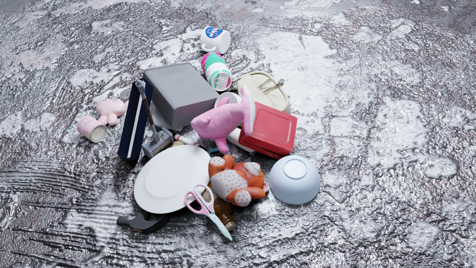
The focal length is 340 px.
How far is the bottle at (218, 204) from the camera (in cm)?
93.4
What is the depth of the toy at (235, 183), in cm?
94.2
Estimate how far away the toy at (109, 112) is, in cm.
120.1
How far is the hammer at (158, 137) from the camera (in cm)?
97.7
